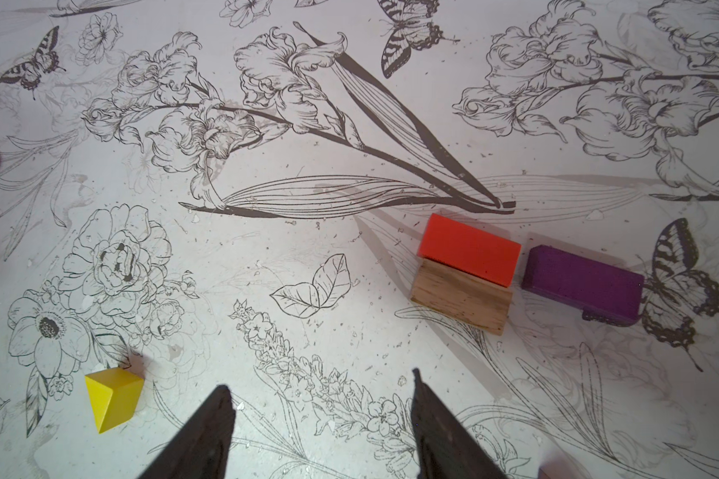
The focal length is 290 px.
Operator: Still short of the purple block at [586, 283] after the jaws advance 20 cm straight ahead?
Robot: No
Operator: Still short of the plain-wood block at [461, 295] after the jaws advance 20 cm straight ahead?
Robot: No
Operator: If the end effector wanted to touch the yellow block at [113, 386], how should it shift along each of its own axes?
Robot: 15.4 cm left, 9.7 cm down and 8.0 cm forward
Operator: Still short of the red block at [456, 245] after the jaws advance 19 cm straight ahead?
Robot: No
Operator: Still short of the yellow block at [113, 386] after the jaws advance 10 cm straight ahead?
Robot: No
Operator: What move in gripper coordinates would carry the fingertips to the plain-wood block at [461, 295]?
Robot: 9.4 cm right, 3.0 cm down and 9.5 cm forward
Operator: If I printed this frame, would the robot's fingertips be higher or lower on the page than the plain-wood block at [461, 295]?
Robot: Lower
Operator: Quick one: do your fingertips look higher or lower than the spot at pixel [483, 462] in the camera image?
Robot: Higher
